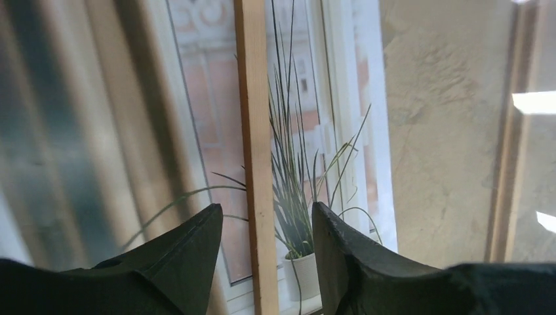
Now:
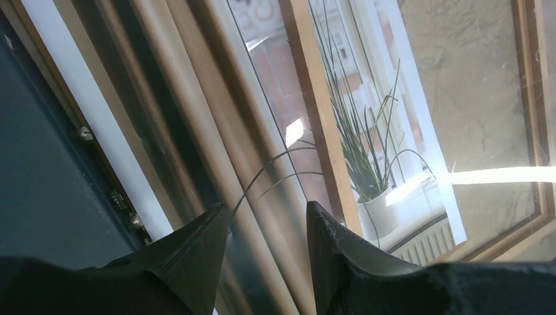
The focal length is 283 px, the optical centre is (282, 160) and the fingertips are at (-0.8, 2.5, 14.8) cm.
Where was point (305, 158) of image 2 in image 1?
[230, 199]
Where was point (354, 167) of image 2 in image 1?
[288, 219]
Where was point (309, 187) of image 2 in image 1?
[228, 233]
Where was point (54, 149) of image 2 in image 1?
out of view
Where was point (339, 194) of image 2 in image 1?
[258, 252]
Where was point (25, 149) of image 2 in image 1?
out of view
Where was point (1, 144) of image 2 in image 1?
out of view
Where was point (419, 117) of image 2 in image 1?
[379, 173]
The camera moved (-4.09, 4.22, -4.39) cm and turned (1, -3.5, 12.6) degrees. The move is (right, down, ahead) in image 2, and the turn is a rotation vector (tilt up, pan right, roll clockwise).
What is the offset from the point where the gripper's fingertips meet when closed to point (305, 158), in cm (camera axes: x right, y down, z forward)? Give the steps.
Match in image 1: (230, 199)
Lens distortion: small
Corrected for the turn = (230, 199) rotated by (-1, 3.5, -12.6) degrees = (258, 212)
Disparity in y = 212 - 158 = 54 px
Pixels from centre = 212 - 160 = 52 px
Depth = (focal length * move down - pixels from centre * move ahead) / disparity = (283 * 4.22 - 52 * (-4.39)) / 54 = (1194.26 - (-228.28)) / 54 = 1422.54 / 54 = 26.3 cm
Right of the camera = (x - centre x) * depth / focal length = (305 - 282) * 26.3 / 283 = 2.1 cm
Down from the camera = (y - centre y) * depth / focal length = (158 - 160) * 26.3 / 283 = -0.2 cm
Offset = (right, down, depth) - fingertips = (2.1, -0.2, 26.3) - (-0.8, 2.5, 14.8) = (2.9, -2.7, 11.5) cm
Is that point where the fingertips would close? no
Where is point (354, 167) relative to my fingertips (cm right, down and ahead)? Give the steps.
Match in image 1: (288, 219)
Lens distortion: small
Corrected for the turn = (288, 219) rotated by (-1, 3.5, -12.6) degrees = (319, 220)
Disparity in y = 220 - 167 = 53 px
Pixels from centre = 220 - 160 = 60 px
Depth = (focal length * move down - pixels from centre * move ahead) / disparity = (283 * 4.22 - 60 * (-4.39)) / 53 = (1194.26 - (-263.4)) / 53 = 1457.66 / 53 = 27.5 cm
Right of the camera = (x - centre x) * depth / focal length = (354 - 282) * 27.5 / 283 = 7.0 cm
Down from the camera = (y - centre y) * depth / focal length = (167 - 160) * 27.5 / 283 = 0.7 cm
Offset = (right, down, depth) - fingertips = (7.0, 0.7, 27.5) - (-0.8, 2.5, 14.8) = (7.8, -1.8, 12.7) cm
Is that point where the fingertips would close? no
